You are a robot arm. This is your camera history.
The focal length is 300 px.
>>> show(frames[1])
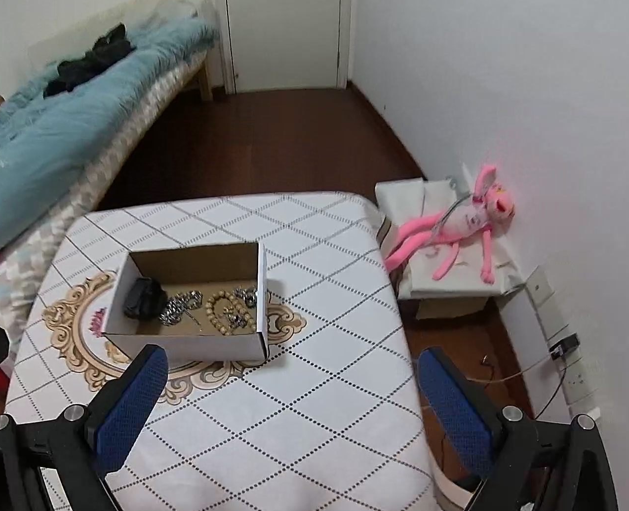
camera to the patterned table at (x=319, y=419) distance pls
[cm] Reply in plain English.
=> It's roughly 28.2 cm from the lens.
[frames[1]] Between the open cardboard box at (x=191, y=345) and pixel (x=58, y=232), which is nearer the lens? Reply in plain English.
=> It looks like the open cardboard box at (x=191, y=345) is nearer.
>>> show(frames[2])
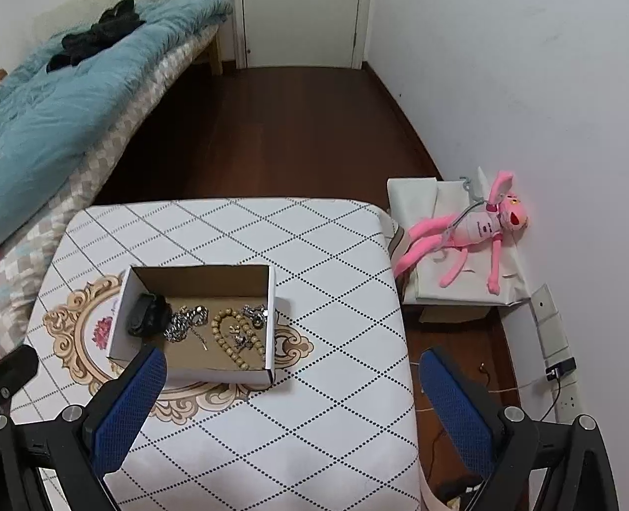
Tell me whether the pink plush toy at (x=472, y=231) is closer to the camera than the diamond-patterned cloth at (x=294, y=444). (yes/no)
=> no
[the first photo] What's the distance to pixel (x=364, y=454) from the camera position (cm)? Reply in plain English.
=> 25.7 cm from the camera.
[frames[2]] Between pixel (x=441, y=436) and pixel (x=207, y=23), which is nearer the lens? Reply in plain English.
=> Pixel (x=441, y=436) is closest.
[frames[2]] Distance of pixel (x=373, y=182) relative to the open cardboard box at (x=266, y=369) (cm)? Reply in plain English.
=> The distance is about 105.8 cm.
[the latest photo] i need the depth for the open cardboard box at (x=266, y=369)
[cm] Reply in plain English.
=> Looks like 26.1 cm.
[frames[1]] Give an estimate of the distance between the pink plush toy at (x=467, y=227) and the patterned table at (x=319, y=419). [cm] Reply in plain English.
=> 66.4 cm or so.
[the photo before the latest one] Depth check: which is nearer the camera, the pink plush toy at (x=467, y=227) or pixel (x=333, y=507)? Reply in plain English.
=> Pixel (x=333, y=507), it seems.
